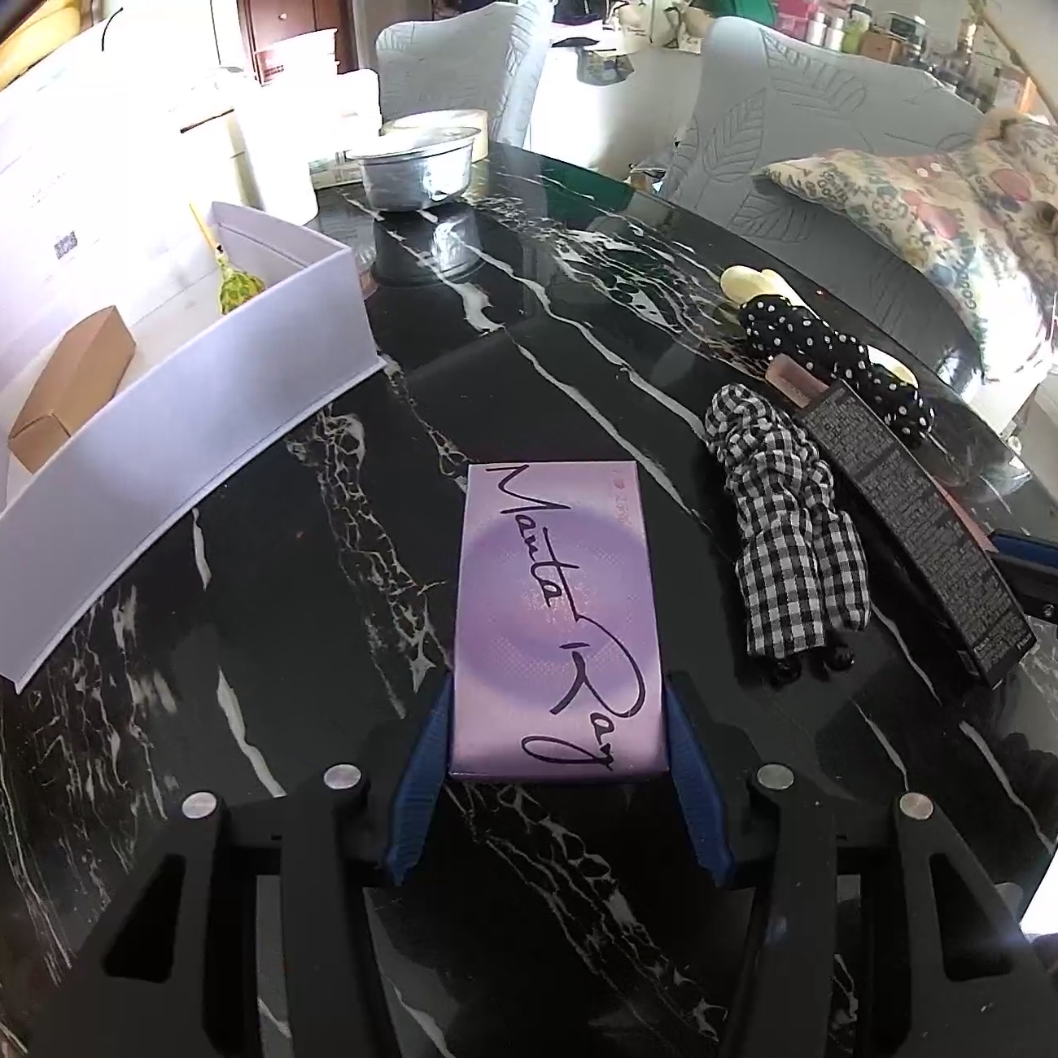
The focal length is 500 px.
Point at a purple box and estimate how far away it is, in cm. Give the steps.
Position in the image: (557, 640)
Opposite edges: (456, 622), (655, 622)
Size in pixels = 655 - 456 = 199 px
Physical size: about 4.9 cm
Distance from the camera = focal length * physical size / size in pixels = 500 * 4.9 / 199 = 12.3 cm
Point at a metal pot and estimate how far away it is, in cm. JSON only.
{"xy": [408, 167], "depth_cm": 24.4}
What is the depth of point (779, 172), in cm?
29.4
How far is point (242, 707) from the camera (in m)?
0.120
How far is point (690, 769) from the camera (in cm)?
8.7
